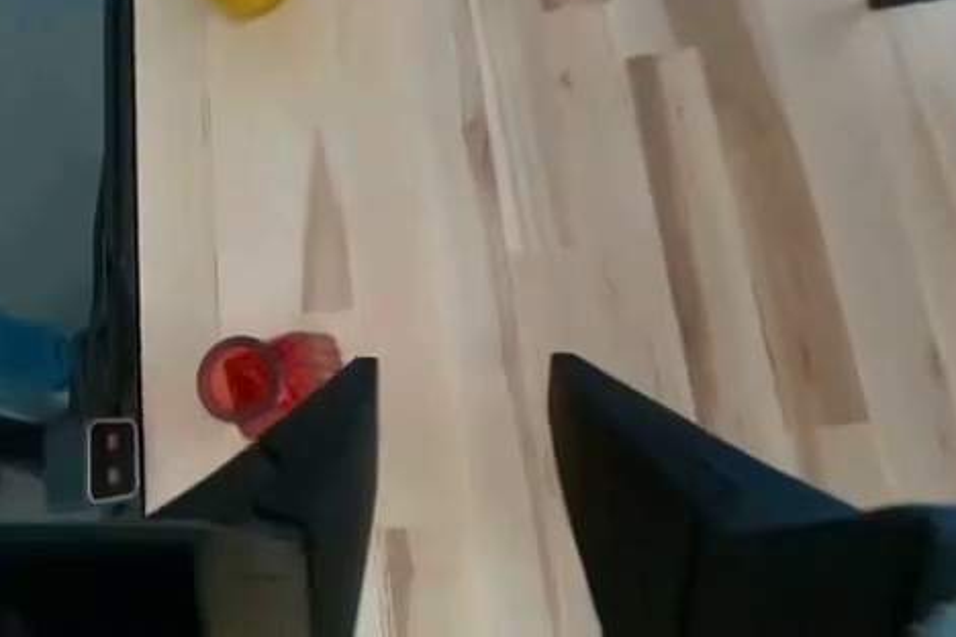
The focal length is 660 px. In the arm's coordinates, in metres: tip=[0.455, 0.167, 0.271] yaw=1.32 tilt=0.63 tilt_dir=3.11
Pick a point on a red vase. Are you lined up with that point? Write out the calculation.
Red vase: at (248, 378)
Where the gripper would land if lowered vertically: (499, 426)
Error right in the picture ≈ -0.105 m
Error up in the picture ≈ 0.018 m
Picture right, in the arm's axes = (cos(yaw), sin(yaw)) = (cos(1.32), sin(1.32)) = (0.248, 0.969)
Picture up, in the arm's axes = (-sin(yaw), cos(yaw)) = (-0.969, 0.248)
Move = error right × picture right + error up × picture up = -0.105 × (0.248, 0.969) + 0.018 × (-0.969, 0.248) = (-0.043, -0.097) m
Target = tip + move = (0.455, 0.167) + (-0.043, -0.097) = (0.412, 0.070) m
Length of the move = √((-0.043)² + (-0.097)²) = 0.106 m
Lined up (within 0.02 m)? 0.106 ≥ 0.02, so no
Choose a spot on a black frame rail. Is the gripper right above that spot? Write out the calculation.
Black frame rail: at (115, 209)
Where the gripper would land if lowered vertically: (499, 426)
Error right in the picture ≈ -0.241 m
Error up in the picture ≈ 0.138 m
Picture right, in the arm's axes = (cos(yaw), sin(yaw)) = (cos(1.32), sin(1.32)) = (0.248, 0.969)
Picture up, in the arm's axes = (-sin(yaw), cos(yaw)) = (-0.969, 0.248)
Move = error right × picture right + error up × picture up = -0.241 × (0.248, 0.969) + 0.138 × (-0.969, 0.248) = (-0.193, -0.199) m
Target = tip + move = (0.455, 0.167) + (-0.193, -0.199) = (0.262, -0.032) m
Length of the move = √((-0.193)² + (-0.199)²) = 0.277 m
Lined up (within 0.02 m)? 0.277 ≥ 0.02, so no
